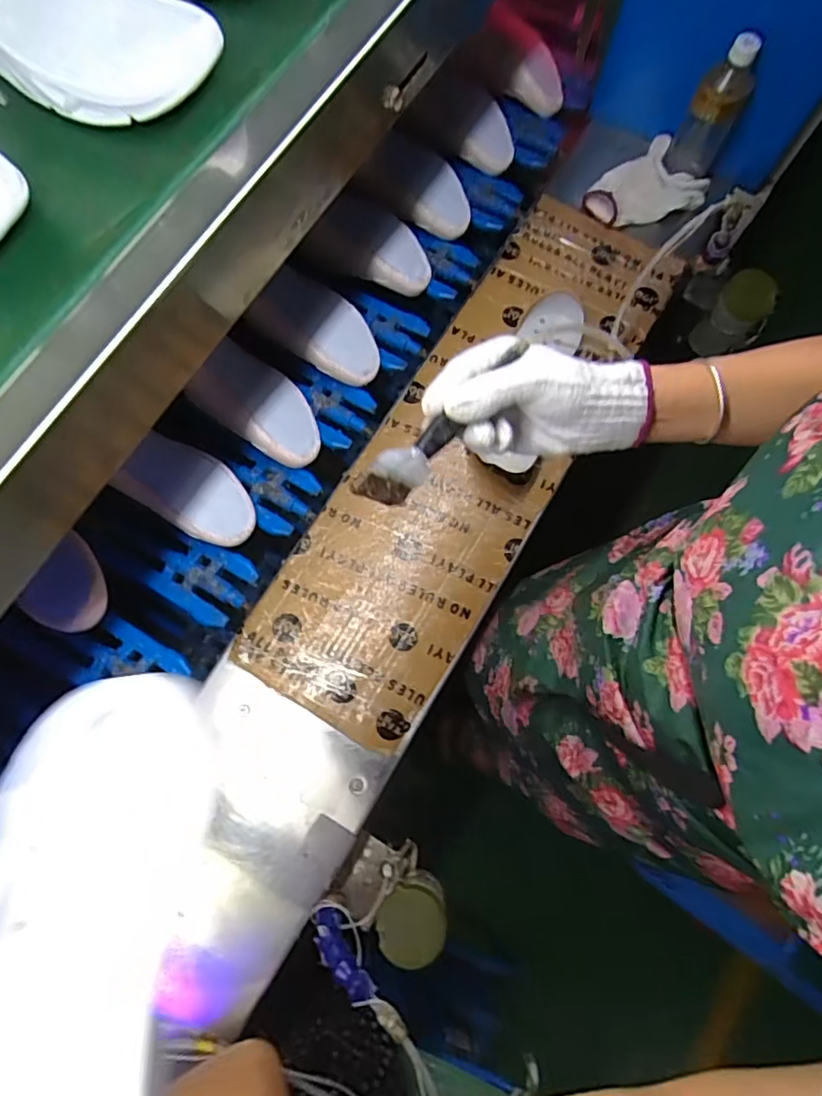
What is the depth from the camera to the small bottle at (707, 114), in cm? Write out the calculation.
Edge pixels: (754, 31), (683, 173)
True size parallel to the image plane ≈ 19.9 cm
Size in the image = √((754 - 683)² + (173 - 31)²) = 159 px
Focal length ≈ 590 px
Distance from the camera = focal length × true size / size in the image = 590 × 19.9 / 159 = 73.8 cm
